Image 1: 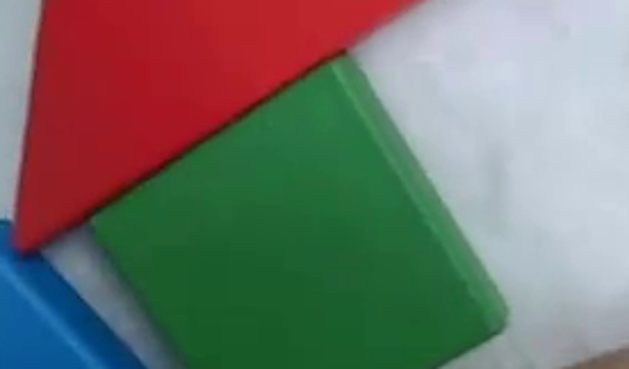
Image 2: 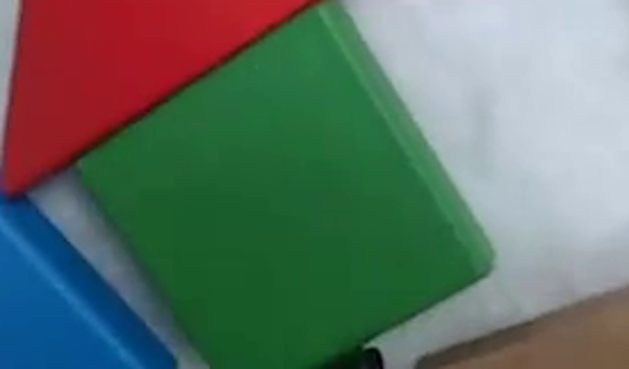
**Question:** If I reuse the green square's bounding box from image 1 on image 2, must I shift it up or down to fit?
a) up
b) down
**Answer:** a)

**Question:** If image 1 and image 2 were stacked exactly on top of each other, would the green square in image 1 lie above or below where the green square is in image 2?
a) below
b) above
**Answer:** a)

